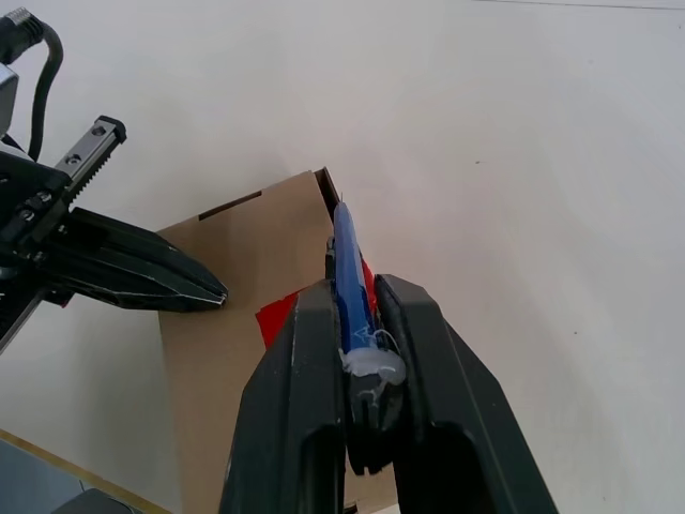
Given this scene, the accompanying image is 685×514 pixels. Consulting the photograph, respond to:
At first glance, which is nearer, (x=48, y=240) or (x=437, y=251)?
(x=48, y=240)

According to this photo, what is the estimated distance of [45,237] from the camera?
0.159 meters

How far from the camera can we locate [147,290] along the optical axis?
162 millimetres

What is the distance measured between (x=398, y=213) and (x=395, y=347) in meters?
0.176

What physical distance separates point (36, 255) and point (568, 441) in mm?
230

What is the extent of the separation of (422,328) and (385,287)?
0.019m

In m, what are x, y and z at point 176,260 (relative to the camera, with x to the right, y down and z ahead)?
(-0.064, 0.002, 0.168)

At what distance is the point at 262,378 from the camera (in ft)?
0.211

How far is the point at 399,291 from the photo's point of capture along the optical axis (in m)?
0.083

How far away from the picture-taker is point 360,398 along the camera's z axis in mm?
62

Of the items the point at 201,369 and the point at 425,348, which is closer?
the point at 425,348

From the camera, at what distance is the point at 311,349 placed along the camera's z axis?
0.067 metres

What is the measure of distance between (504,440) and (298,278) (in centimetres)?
11.8

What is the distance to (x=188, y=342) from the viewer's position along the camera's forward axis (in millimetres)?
170

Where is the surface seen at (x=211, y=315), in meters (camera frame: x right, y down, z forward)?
(-0.051, 0.024, 0.172)

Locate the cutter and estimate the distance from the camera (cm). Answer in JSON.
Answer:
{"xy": [349, 274], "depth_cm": 9.1}

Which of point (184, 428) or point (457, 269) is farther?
point (457, 269)

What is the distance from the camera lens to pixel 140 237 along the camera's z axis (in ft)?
0.554

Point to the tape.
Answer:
(276, 320)
